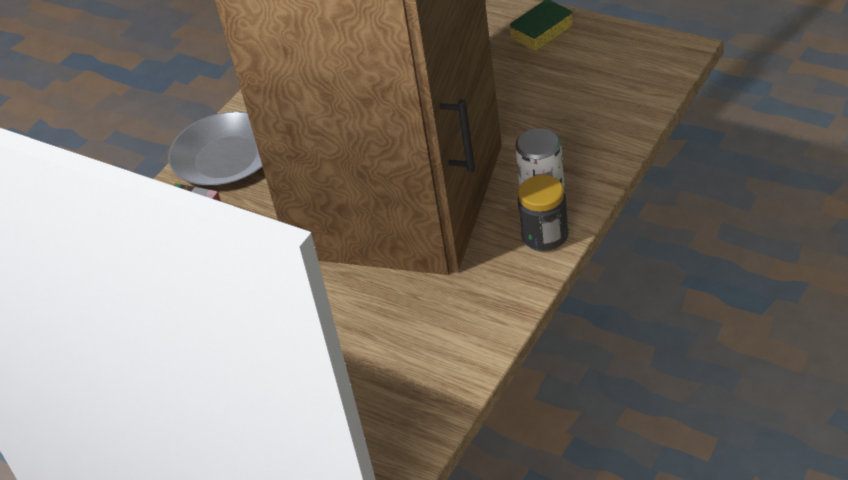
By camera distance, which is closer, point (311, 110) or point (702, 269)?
point (311, 110)

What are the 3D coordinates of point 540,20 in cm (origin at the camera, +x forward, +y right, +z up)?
(231.1, 19.8, 37.3)

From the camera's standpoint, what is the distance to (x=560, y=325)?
9.785ft

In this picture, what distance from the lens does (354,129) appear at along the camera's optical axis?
1.801 m

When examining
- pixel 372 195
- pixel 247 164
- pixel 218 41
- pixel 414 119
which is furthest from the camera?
pixel 218 41

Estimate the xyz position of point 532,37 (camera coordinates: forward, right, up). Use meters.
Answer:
(2.287, 0.182, 0.340)

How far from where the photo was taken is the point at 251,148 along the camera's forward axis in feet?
7.259

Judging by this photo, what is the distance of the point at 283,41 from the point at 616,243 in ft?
5.138

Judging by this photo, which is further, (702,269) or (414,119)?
(702,269)

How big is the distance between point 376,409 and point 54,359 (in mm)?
419

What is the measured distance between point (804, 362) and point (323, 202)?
133.6 centimetres

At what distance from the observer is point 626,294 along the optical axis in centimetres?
302.2

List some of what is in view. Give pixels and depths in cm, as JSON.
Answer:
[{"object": "plate", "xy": [215, 150], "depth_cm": 222.1}]

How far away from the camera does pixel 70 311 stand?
160.0 cm

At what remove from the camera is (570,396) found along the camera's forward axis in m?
2.841

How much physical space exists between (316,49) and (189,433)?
0.503 metres

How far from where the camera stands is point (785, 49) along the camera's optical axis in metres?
3.554

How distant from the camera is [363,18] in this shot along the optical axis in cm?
166.1
